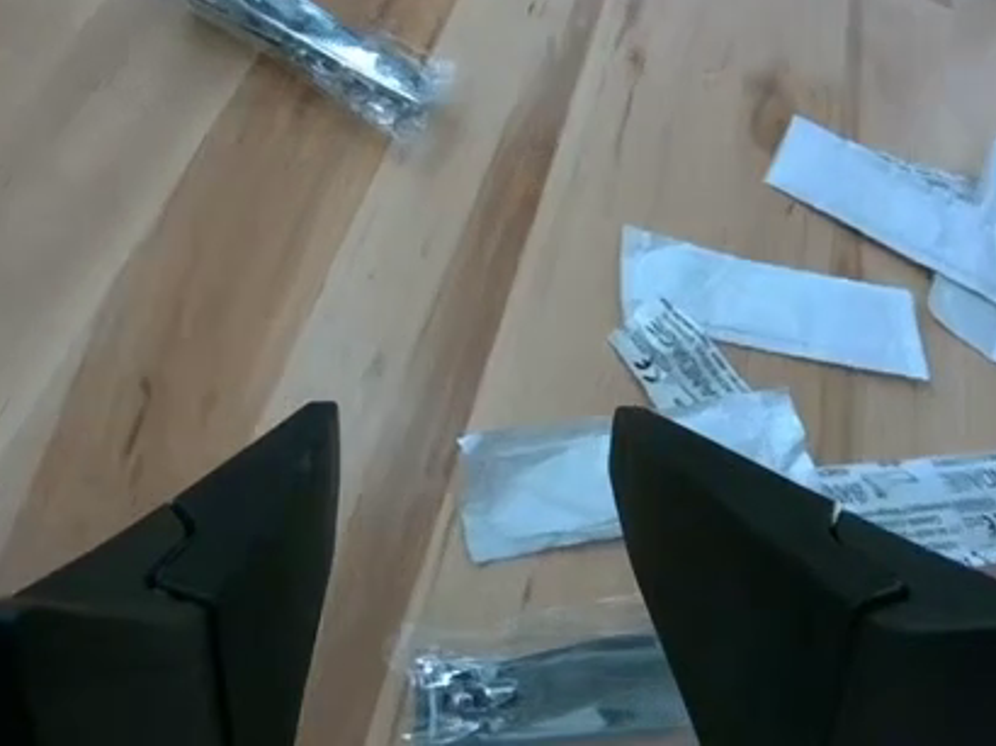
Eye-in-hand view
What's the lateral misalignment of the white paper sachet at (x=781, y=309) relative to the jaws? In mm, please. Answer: 93 millimeters to the right.
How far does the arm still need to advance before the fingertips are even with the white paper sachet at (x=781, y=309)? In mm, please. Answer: 109 millimeters.
